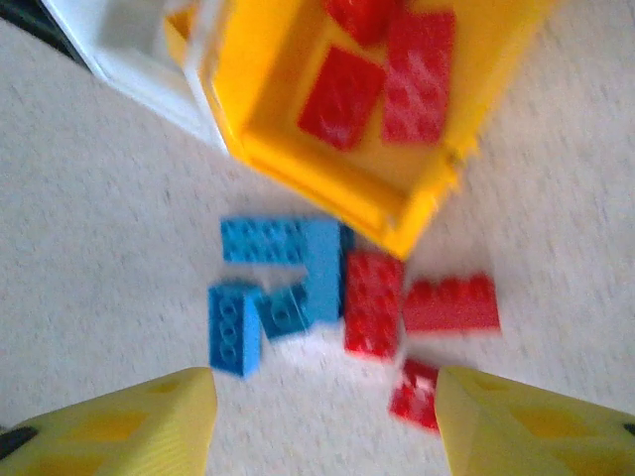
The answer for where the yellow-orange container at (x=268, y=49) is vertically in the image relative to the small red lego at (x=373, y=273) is up.
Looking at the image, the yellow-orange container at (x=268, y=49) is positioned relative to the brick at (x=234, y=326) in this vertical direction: up.
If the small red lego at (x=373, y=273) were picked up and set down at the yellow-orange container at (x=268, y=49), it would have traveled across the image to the left.
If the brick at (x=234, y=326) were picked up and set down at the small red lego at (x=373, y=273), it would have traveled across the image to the right.
